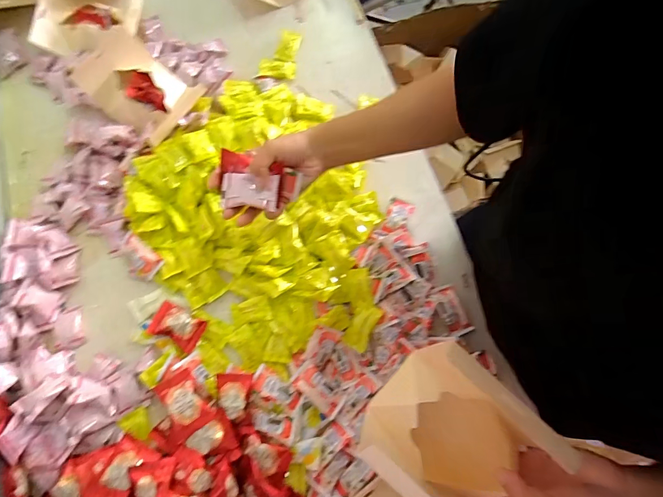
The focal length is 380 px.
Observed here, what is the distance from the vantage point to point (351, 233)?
58.6cm

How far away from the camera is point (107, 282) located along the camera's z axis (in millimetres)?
577

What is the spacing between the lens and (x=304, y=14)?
2.406 feet

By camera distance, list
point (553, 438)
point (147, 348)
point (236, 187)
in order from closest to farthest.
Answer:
point (553, 438), point (236, 187), point (147, 348)

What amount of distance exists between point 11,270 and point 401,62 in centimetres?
116.5

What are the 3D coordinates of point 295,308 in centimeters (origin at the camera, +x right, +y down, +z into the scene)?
(-5.1, 8.6, 54.6)

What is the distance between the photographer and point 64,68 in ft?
2.041

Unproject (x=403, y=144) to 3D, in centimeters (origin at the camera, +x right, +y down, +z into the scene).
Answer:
(8.0, -11.7, 44.2)

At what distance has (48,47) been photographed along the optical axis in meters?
0.662

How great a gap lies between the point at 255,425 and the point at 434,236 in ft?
1.251

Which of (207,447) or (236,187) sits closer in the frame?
(236,187)

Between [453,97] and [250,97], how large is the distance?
0.369m

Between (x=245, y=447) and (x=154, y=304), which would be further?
(x=154, y=304)

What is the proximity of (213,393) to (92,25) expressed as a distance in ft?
2.161

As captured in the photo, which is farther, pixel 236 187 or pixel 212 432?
pixel 212 432

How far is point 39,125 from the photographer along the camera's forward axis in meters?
0.646

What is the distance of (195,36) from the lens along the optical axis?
695 millimetres

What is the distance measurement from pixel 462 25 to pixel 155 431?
1278 millimetres

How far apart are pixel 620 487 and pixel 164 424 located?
1.555ft

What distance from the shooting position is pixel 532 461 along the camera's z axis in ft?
1.194

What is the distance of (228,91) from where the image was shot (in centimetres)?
64.9

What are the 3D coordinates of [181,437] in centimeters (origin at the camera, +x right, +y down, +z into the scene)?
(-19.1, 24.1, 47.1)

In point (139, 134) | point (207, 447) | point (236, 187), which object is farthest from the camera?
point (139, 134)
